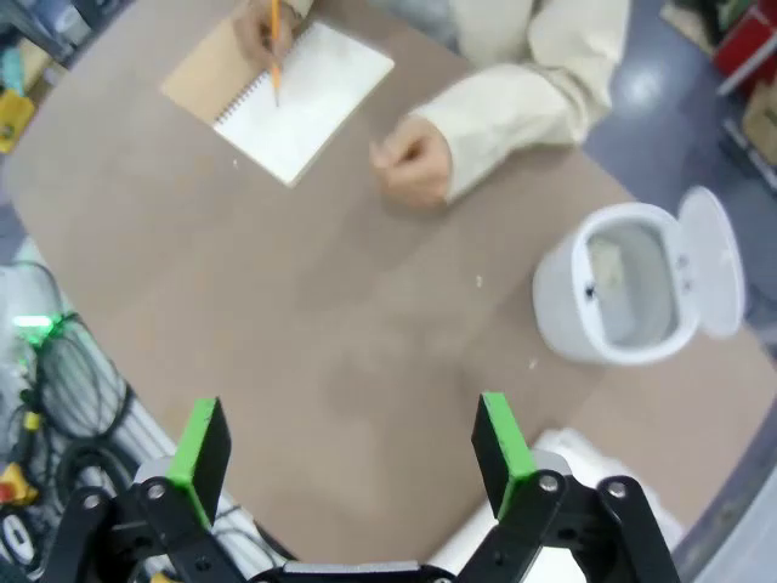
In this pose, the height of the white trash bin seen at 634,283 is 229 millimeters.
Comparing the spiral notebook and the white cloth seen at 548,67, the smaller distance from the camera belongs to the white cloth.
